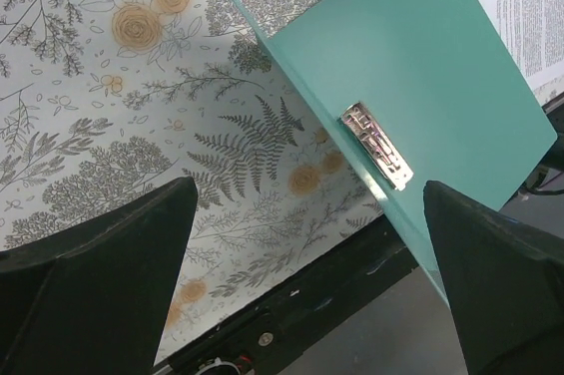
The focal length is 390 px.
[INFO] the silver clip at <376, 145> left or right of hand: Right.
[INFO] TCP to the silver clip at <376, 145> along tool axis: 0.167m.
